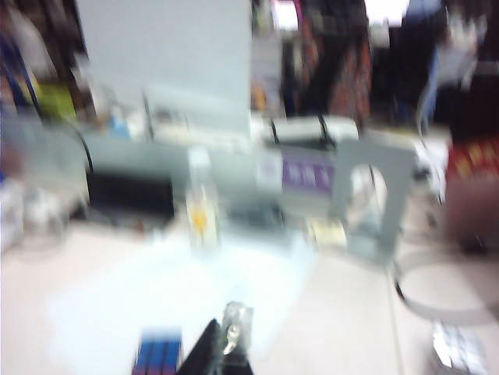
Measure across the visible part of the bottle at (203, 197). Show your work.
Physical size ≈ 6.1 cm
Edges: (185, 198), (217, 197)
Size in the image = √((217 - 185)² + (198 - 197)²) = 32 px
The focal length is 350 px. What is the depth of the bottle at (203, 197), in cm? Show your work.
Depth = focal length × physical size / size in the image = 350 × 6.1 / 32 = 66.7 cm
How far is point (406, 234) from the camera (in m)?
0.820
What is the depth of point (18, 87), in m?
1.086
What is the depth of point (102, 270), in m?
0.699
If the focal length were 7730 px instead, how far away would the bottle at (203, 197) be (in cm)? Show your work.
Depth = focal length × physical size / size in the image = 7730 × 6.1 / 32 = 1473.5 cm
